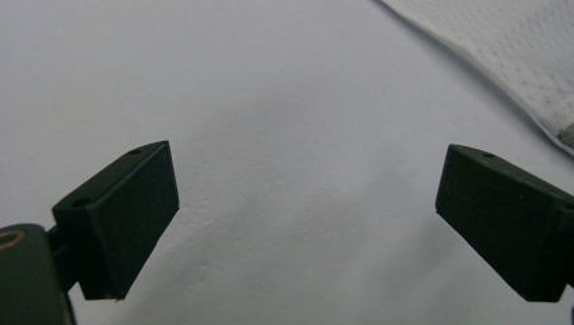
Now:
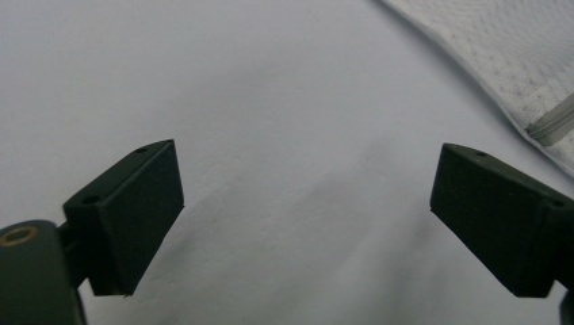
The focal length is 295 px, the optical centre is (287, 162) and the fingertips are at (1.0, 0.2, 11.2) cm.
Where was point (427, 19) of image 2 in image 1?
[453, 36]
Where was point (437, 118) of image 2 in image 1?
[465, 126]
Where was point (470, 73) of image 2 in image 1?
[497, 84]
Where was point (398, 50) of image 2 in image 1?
[425, 65]
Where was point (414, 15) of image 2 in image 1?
[441, 33]
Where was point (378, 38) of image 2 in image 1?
[405, 54]
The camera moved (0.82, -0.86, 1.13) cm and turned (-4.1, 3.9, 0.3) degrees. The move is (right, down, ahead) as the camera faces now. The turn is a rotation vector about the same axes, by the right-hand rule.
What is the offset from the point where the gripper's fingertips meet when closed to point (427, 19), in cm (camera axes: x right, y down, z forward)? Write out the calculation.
In image 1: (453, 36)
Lens distortion: small
Without the rotation = (453, 36) rotated by (4.1, -3.9, -0.3) degrees = (432, 14)
Disparity in x = 432 - 427 = 5 px, too small to triangulate
Estimated depth ≈ 17.0 cm
Right of the camera = (x - centre x) · depth / focal length = (427 - 287) · 17.0 / 295 = 8.1 cm
Down from the camera = (y - centre y) · depth / focal length = (19 - 162) · 17.0 / 295 = -8.2 cm
Offset = (right, down, depth) - fingertips = (8.1, -8.2, 17.0) - (1.0, 0.2, 11.2) = (7.1, -8.4, 5.8) cm
Would the fingertips close on that exact spot? no
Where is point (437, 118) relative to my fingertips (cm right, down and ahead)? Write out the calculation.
In image 1: (465, 126)
Lens distortion: small
Without the rotation = (465, 126) rotated by (4.1, -3.9, -0.3) degrees = (440, 105)
Disparity in y = 105 - 118 = -13 px
Pixels from centre = 105 - 162 = -57 px
Depth = (focal length · move down - pixels from centre · move ahead) / disparity = (295 · (-0.86) - (-57) · 1.13) / (-13) = (-253.7 - (-64.41)) / (-13) = -189.29 / (-13) = 14.6 cm
Right of the camera = (x - centre x) · depth / focal length = (437 - 287) · 14.6 / 295 = 7.4 cm
Down from the camera = (y - centre y) · depth / focal length = (118 - 162) · 14.6 / 295 = -2.2 cm
Offset = (right, down, depth) - fingertips = (7.4, -2.2, 14.6) - (1.0, 0.2, 11.2) = (6.4, -2.4, 3.4) cm
Would the fingertips close on that exact spot? no
